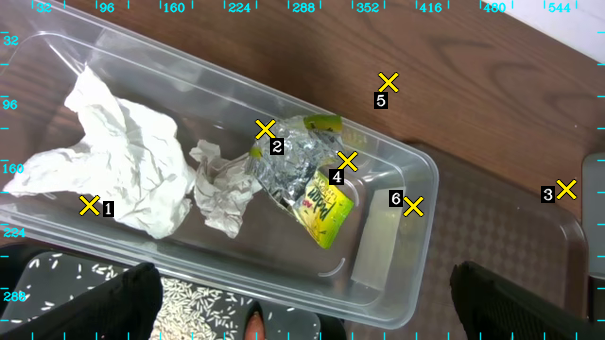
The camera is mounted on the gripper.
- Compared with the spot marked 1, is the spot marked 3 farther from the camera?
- Yes
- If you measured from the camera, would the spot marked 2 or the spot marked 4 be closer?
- The spot marked 2
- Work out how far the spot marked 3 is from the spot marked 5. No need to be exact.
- Approx. 30 centimetres
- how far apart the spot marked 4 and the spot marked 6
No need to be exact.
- Approx. 7 centimetres
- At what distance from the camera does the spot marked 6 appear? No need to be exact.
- Approx. 25 centimetres
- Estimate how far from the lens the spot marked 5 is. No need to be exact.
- Approx. 36 centimetres
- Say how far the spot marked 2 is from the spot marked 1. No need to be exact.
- Approx. 16 centimetres
